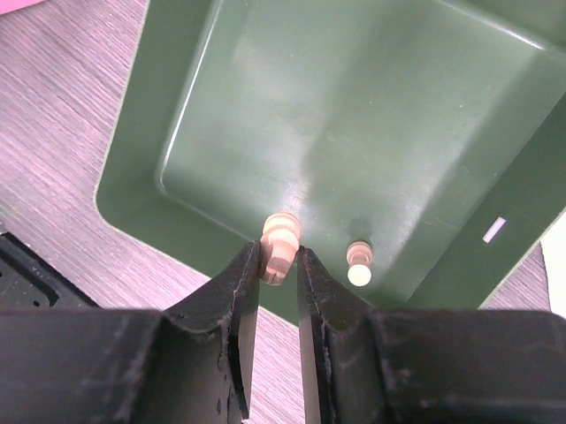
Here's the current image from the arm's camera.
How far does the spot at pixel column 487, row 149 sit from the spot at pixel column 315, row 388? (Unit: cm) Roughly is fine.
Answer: 18 cm.
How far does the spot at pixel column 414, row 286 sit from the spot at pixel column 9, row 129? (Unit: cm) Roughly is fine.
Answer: 31 cm.
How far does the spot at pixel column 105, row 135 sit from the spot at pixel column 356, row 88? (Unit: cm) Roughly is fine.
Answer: 17 cm.
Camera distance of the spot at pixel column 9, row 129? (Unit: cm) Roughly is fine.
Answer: 25 cm.
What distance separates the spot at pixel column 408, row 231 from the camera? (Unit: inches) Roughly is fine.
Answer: 8 in.
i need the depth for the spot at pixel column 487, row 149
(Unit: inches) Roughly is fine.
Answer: 8 in.
